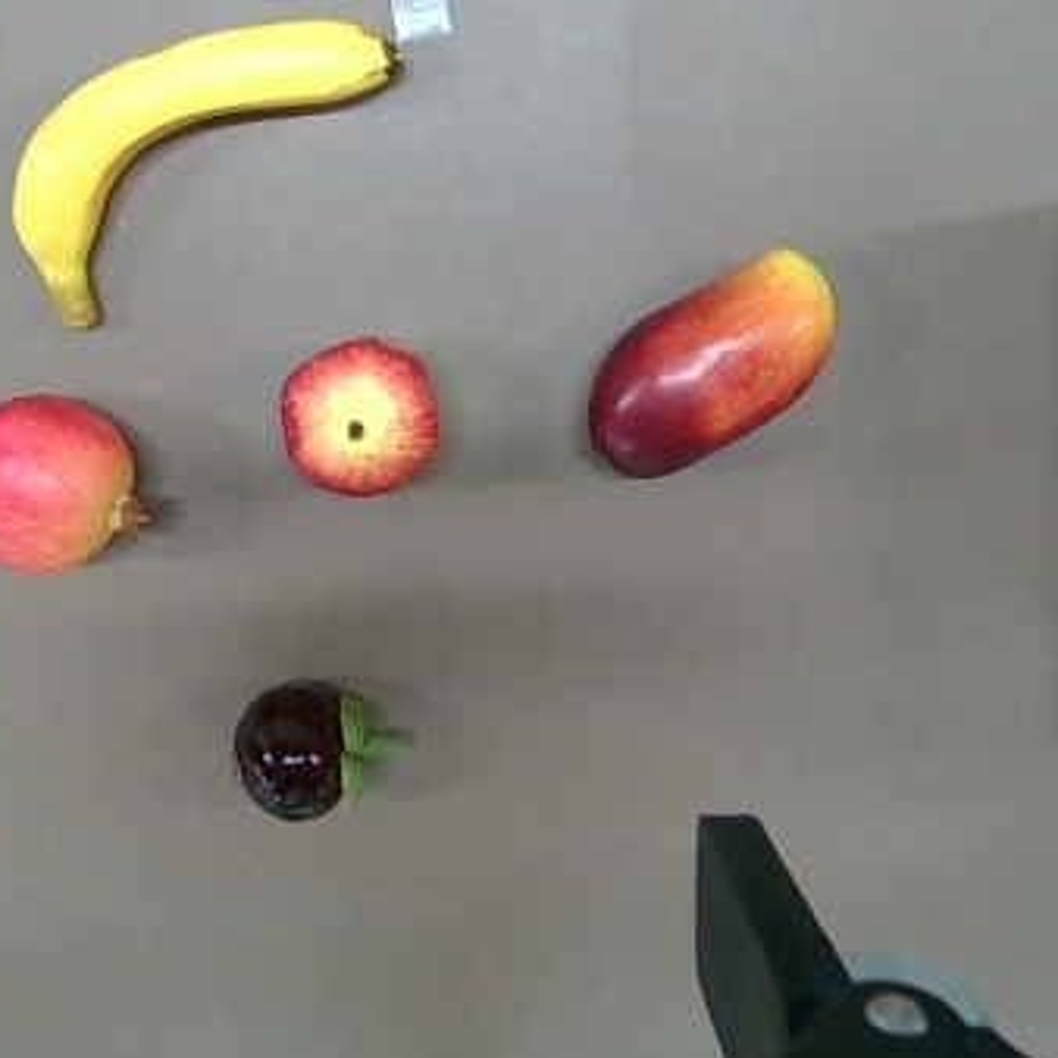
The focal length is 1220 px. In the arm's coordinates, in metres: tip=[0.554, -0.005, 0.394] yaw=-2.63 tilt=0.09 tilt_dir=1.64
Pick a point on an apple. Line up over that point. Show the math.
Apple: at (361, 424)
Spot straight below the gripper: (430, 398)
Offset right in the picture ≈ -0.027 m
Offset up in the picture ≈ -0.008 m
Picture right, in the arm's axes = (cos(yaw), sin(yaw)) = (cos(-2.63), sin(-2.63)) = (-0.872, -0.490)
Picture up, in the arm's axes = (-sin(yaw), cos(yaw)) = (0.490, -0.872)
Move = offset right × picture right + offset up × picture up = -0.027 × (-0.872, -0.490) + (-0.008) × (0.490, -0.872) = (0.020, 0.020) m
Target = tip + move = (0.554, -0.005) + (0.020, 0.020) = (0.574, 0.015) m
Length of the move = √(0.020² + 0.020²) = 0.028 m
Lined up to begin with (within 0.02 m)? 0.028 ≥ 0.02, so no
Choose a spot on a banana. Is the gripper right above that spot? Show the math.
Banana: at (277, 64)
Spot straight below the gripper: (430, 398)
Offset right in the picture ≈ -0.063 m
Offset up in the picture ≈ 0.140 m
Picture right, in the arm's axes = (cos(yaw), sin(yaw)) = (cos(-2.63), sin(-2.63)) = (-0.872, -0.490)
Picture up, in the arm's axes = (-sin(yaw), cos(yaw)) = (0.490, -0.872)
Move = offset right × picture right + offset up × picture up = -0.063 × (-0.872, -0.490) + 0.140 × (0.490, -0.872) = (0.124, -0.091) m
Target = tip + move = (0.554, -0.005) + (0.124, -0.091) = (0.678, -0.096) m
Length of the move = √(0.124² + (-0.091)²) = 0.154 m
Lined up (within 0.02 m)? 0.154 ≥ 0.02, so no
